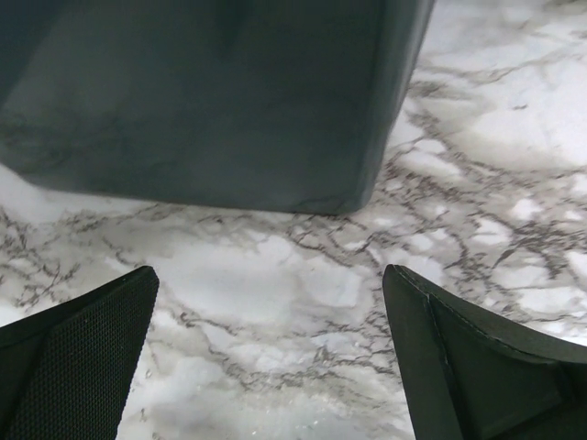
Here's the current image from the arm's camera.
Which is at less depth: the point at (398, 104) or the point at (445, 83)? the point at (398, 104)
How far away from the viewer does the point at (207, 168) sit in mm? ~188 mm
I'm trying to figure out how much farther back the point at (111, 63) is than the point at (500, 401). Any idea in mm? ~61 mm
Give me the direct distance from the point at (445, 83) to the point at (500, 401). Report lengths in mm. ~229 mm
How far away does the point at (406, 363) sit from the point where this was shot in mm? ~124 mm
How far away from the viewer does the point at (296, 167) sit in mm? ~177 mm
